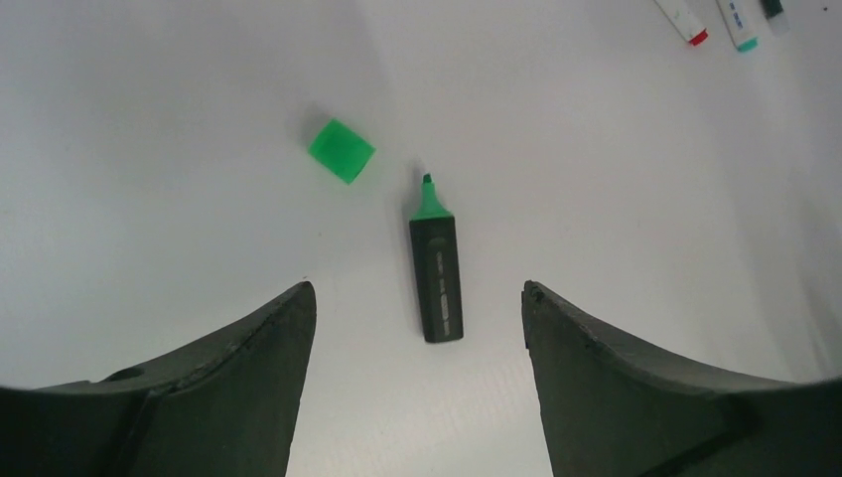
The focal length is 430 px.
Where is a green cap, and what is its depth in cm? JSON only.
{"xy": [341, 149], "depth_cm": 24.3}
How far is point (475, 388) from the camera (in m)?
0.26
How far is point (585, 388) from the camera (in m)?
0.09
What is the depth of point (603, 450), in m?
0.08
